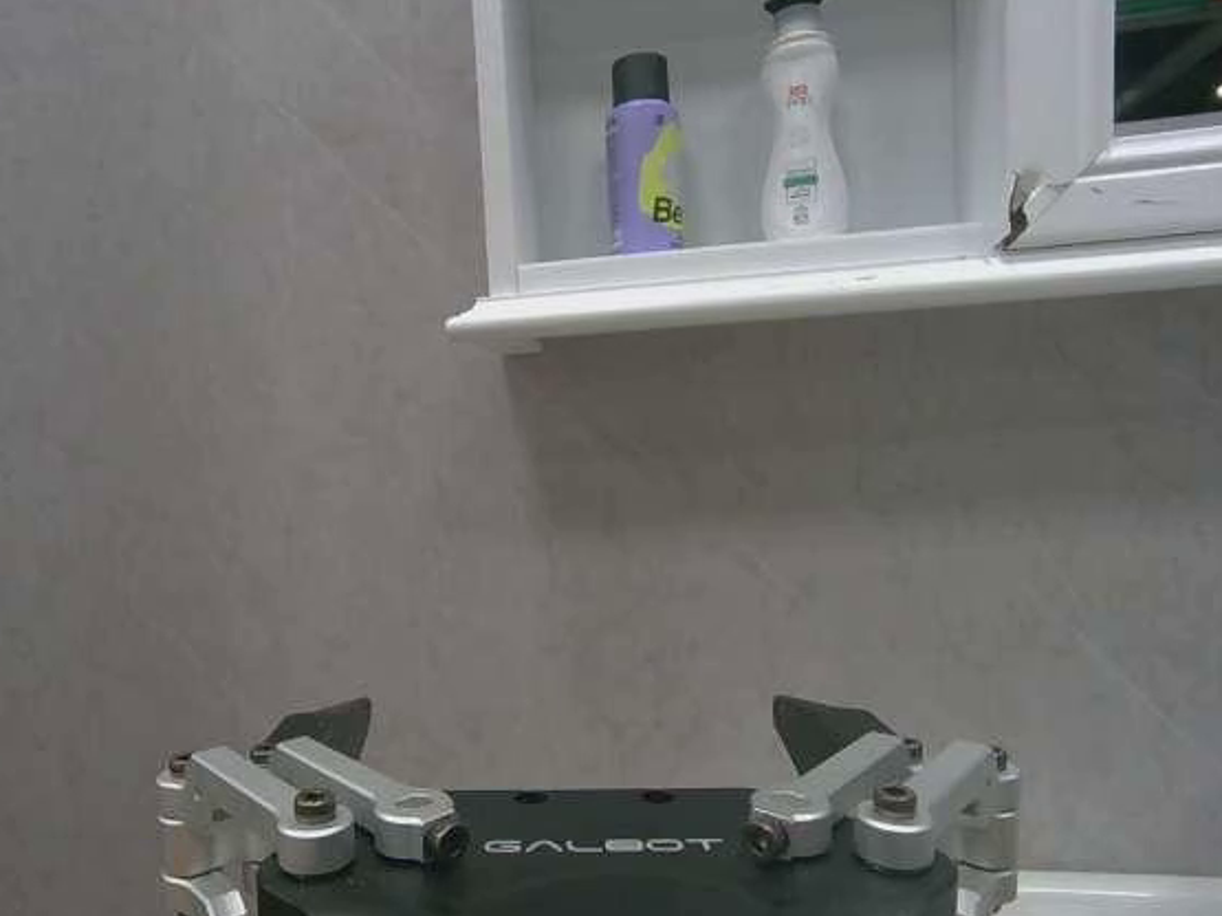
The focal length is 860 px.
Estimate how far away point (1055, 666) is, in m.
0.537
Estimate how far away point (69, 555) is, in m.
0.659
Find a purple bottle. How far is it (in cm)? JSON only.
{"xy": [646, 135], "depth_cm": 49.1}
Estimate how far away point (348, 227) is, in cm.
59.3
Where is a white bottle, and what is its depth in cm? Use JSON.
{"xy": [806, 190], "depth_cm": 48.0}
